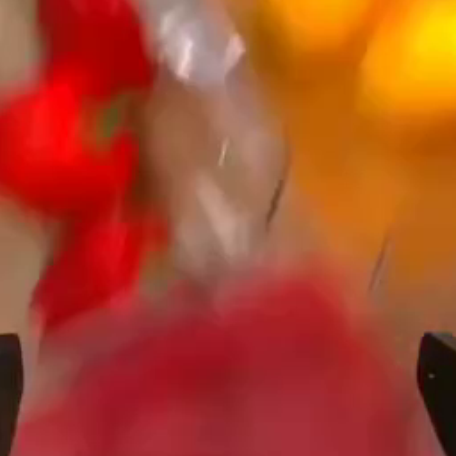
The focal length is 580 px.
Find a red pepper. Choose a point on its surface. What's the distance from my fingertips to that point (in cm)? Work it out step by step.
Where the fingertips would meet: pixel (235, 358), depth ~ 10.9 cm
Red pepper: pixel (86, 8), depth ~ 28.8 cm
Ahead = object depth - fingertip depth = 28.8 - 10.9 = 17.9 cm
Right of the fingertips ~ -5.7 cm
Down from the fingertips ~ -14.4 cm
Distance = sqrt(ahead**2 + right**2 + down**2) = sqrt(17.9**2 + (-5.7)**2 + (-14.4)**2) = 23.7 cm
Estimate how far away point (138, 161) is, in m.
0.336
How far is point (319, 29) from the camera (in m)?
0.272
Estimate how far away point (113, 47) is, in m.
0.300
